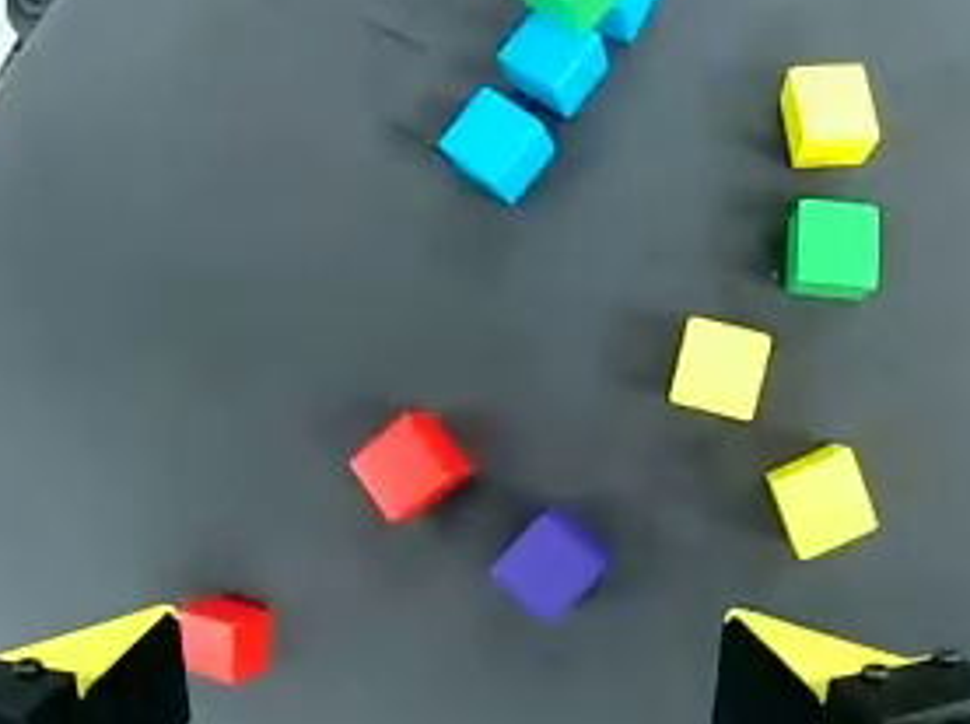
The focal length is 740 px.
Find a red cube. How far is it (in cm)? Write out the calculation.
Pixel: (407, 466)
Edges: (386, 428), (436, 504)
Apparent size = sqrt((436 - 386)**2 + (504 - 428)**2) = 91 px
Real size ~ 3.4 cm
Depth = focal length * real size / apparent size = 740 * 3.4 / 91 = 27.6 cm
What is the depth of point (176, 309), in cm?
34.5
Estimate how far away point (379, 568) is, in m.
0.302
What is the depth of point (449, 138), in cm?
27.5
